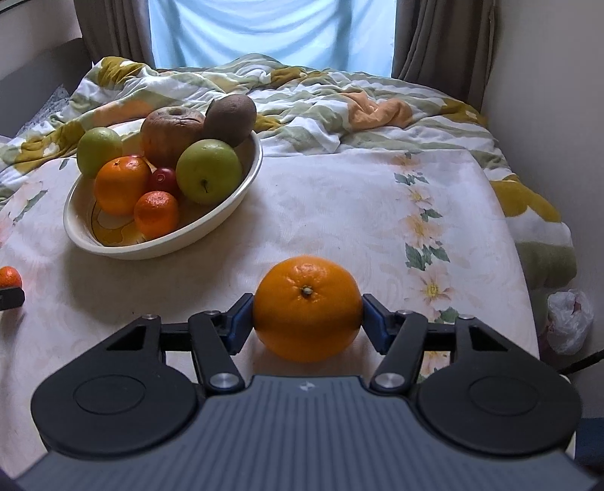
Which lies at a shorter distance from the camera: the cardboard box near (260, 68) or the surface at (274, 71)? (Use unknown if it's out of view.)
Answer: unknown
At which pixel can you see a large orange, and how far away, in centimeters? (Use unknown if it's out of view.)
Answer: (308, 307), 11 cm
